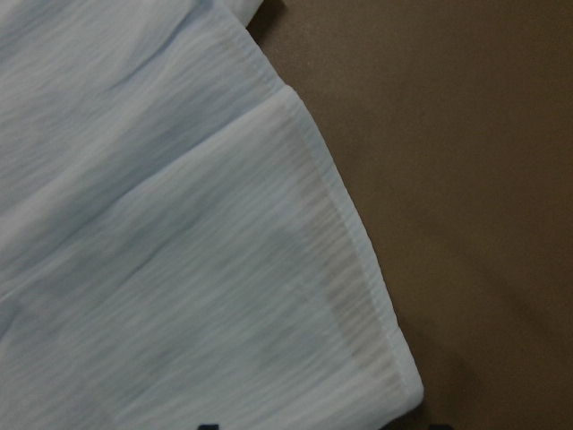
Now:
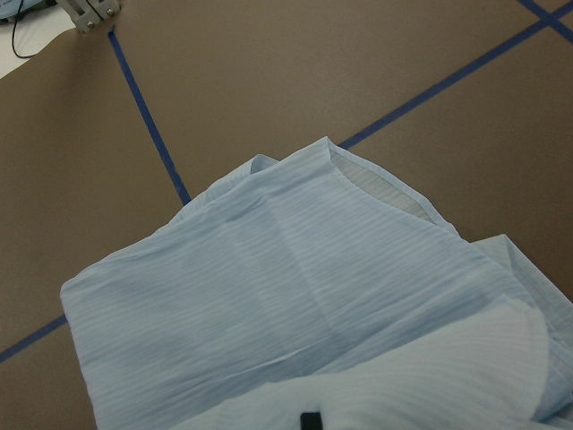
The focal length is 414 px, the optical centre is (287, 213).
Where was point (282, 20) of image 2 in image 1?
out of view
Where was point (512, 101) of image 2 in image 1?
out of view
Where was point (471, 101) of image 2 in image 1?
out of view
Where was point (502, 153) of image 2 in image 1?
out of view
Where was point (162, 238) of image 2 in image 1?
out of view
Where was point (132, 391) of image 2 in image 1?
out of view
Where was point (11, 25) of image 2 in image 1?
out of view
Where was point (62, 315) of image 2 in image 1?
out of view
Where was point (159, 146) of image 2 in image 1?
out of view
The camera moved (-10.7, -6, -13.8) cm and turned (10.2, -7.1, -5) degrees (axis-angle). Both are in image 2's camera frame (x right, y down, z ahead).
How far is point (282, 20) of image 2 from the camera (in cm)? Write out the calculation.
Match in image 1: out of view, so can't triangulate
Estimated depth ≈ 49.2 cm
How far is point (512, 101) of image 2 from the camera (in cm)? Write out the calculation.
Match in image 1: out of view, so can't triangulate
Estimated depth ≈ 37.4 cm
